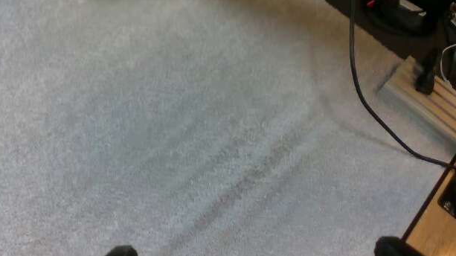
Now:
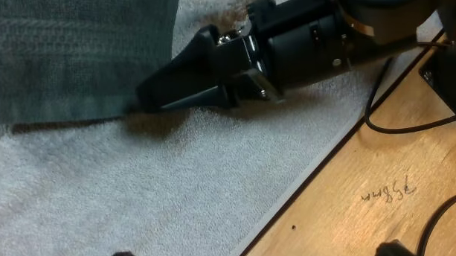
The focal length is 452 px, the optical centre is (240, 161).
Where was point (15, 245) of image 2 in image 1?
out of view
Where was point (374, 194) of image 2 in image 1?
out of view
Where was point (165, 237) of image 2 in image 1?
out of view
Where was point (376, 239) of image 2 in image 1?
out of view
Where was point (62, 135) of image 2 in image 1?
out of view
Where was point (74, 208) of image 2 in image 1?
out of view
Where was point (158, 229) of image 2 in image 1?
out of view
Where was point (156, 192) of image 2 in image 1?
out of view
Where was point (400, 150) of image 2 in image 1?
out of view
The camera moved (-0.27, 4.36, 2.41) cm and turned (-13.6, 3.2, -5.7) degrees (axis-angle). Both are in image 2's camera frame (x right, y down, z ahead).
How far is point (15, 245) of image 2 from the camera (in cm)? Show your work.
Same point in image 1: out of view, so can't triangulate
Depth by eye ≈ 31.8 cm
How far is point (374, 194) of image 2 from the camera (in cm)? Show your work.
Same point in image 1: out of view, so can't triangulate
Depth by eye ≈ 44.2 cm
